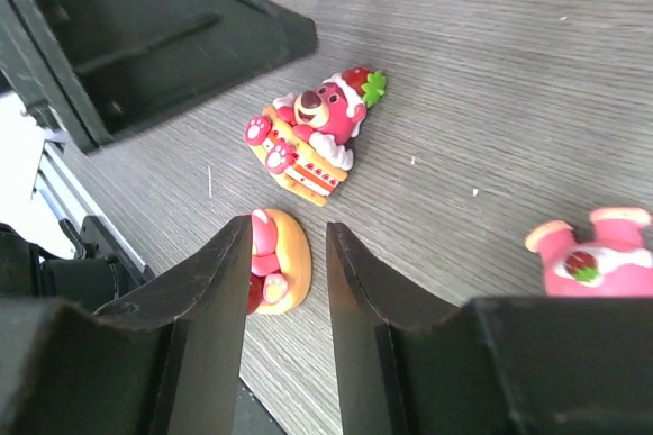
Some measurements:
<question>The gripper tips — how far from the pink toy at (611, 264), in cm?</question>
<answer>10</answer>
